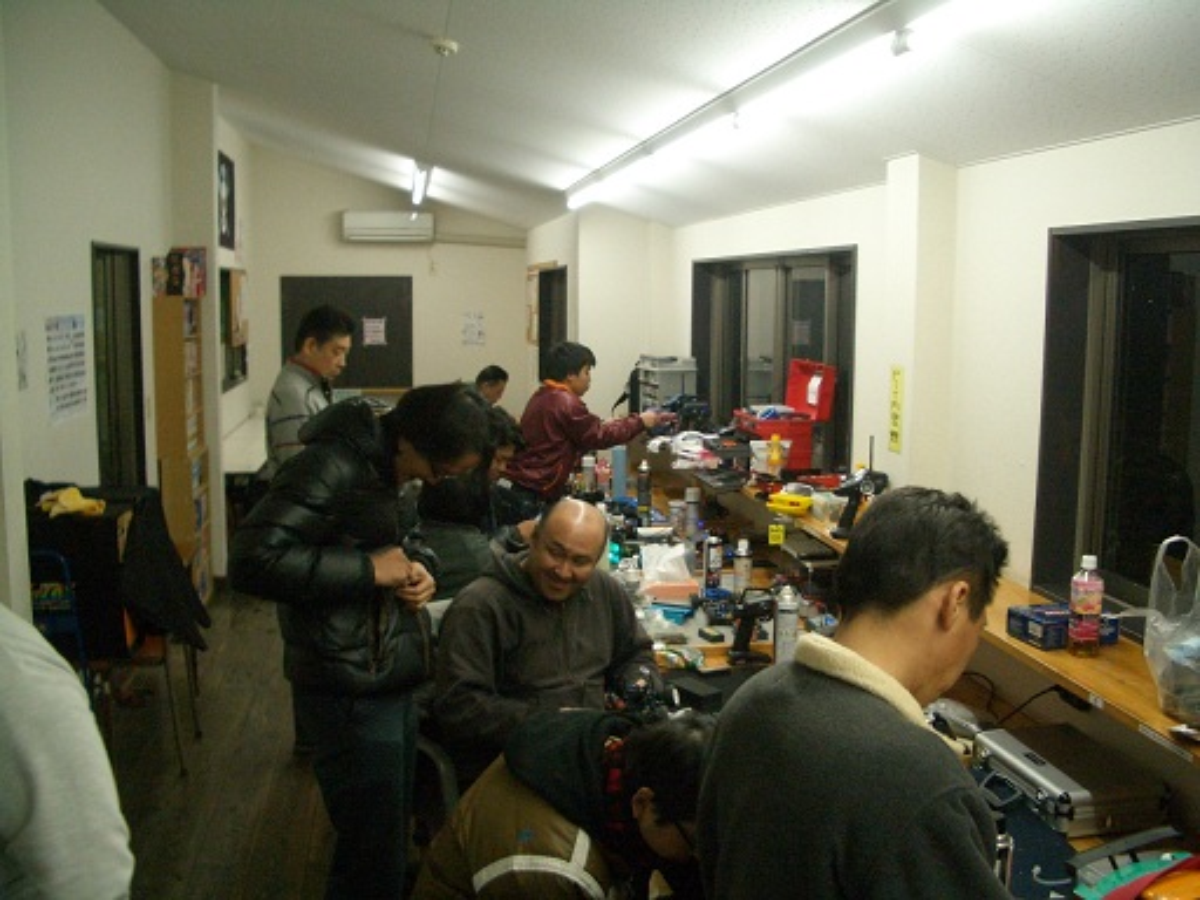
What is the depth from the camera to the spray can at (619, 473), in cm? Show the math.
Edges: (619, 446), (619, 500)
Physical span across the line of sight ≈ 24.6 cm
Span in the image = 500 − 446 = 54 px
Focal length ≈ 1210 px
Depth = focal length × physical span / span in the image = 1210 × 24.6 / 54 = 551.2 cm
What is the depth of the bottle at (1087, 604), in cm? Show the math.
Edges: (1090, 554), (1082, 656)
Physical span across the line of sight ≈ 20.4 cm
Span in the image = √((1090 − 1082)² + (656 − 554)²) = 102 px
Depth = focal length × physical span / span in the image = 1210 × 20.4 / 102 = 242.0 cm
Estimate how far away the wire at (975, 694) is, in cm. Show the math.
Edges: (977, 671), (977, 716)
Physical span across the line of sight ≈ 9.9 cm
Span in the image = 716 − 671 = 45 px
Depth = focal length × physical span / span in the image = 1210 × 9.9 / 45 = 266.2 cm
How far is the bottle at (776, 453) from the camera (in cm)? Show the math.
Edges: (775, 433), (775, 478)
Physical span across the line of sight ≈ 17.6 cm
Span in the image = 478 − 433 = 45 px
Depth = focal length × physical span / span in the image = 1210 × 17.6 / 45 = 473.2 cm
